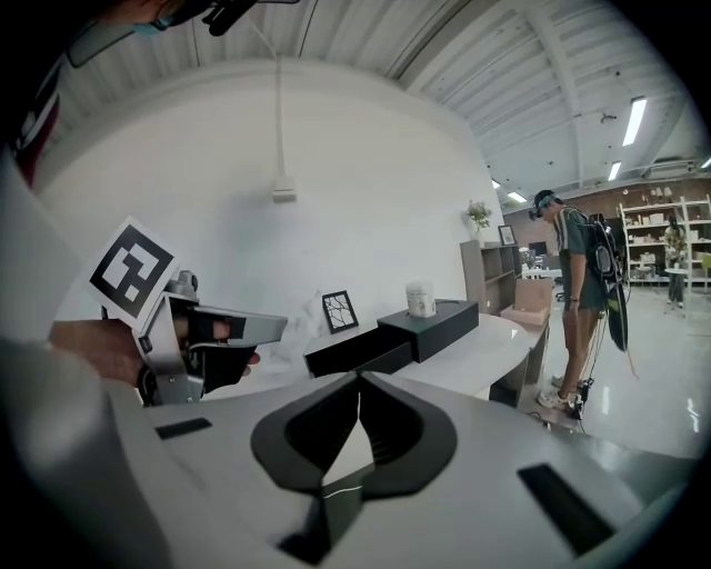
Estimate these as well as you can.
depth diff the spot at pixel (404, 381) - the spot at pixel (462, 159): -100.7 centimetres
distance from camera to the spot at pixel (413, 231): 82.5 centimetres
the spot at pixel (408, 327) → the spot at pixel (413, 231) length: 64.0 centimetres
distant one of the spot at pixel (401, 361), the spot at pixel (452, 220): the spot at pixel (452, 220)
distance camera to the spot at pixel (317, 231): 63.3 centimetres
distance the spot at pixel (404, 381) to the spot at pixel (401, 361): 23.6 centimetres
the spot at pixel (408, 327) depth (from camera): 33.6 centimetres
